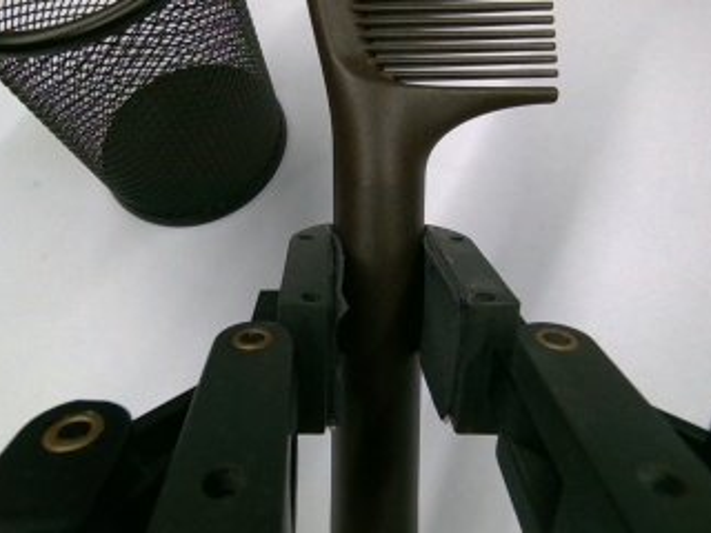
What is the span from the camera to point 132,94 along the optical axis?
137 mm

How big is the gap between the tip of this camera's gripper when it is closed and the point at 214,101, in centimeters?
8.9

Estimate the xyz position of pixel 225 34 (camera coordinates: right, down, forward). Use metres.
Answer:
(-0.040, -0.071, 0.145)

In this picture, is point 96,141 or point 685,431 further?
point 96,141

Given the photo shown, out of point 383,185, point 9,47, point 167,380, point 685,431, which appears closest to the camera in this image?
point 685,431

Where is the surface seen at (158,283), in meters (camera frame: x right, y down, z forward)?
(-0.079, 0.007, 0.191)

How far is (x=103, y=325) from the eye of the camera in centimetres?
18.6

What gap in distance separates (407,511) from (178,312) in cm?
12.3

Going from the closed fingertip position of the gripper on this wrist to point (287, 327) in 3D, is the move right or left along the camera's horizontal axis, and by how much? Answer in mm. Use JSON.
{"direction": "left", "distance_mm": 18}

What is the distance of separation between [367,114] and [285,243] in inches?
4.42

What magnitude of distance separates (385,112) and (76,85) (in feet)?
0.30

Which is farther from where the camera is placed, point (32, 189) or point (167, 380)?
point (32, 189)

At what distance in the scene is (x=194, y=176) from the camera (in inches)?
6.95

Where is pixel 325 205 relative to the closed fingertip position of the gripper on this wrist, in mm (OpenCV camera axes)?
(-20, -27, 87)

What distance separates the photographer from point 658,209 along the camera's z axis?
187 mm

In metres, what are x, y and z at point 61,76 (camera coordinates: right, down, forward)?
(-0.077, -0.050, 0.124)

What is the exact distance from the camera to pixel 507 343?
0.255ft

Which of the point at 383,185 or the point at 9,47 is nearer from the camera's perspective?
the point at 383,185

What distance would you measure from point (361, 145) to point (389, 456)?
6.0cm

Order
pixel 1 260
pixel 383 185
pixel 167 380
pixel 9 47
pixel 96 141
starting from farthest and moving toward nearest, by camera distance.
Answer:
pixel 1 260 → pixel 167 380 → pixel 96 141 → pixel 9 47 → pixel 383 185

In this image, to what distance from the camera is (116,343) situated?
18.2cm

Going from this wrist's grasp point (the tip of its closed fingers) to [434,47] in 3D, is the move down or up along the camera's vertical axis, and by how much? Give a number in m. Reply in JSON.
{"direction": "up", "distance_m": 0.042}

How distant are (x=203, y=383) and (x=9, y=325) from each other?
0.17 meters

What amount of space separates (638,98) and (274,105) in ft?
0.51

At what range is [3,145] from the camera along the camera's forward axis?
0.22m

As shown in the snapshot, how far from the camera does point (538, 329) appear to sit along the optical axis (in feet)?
0.25

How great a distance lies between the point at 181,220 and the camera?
0.648 feet
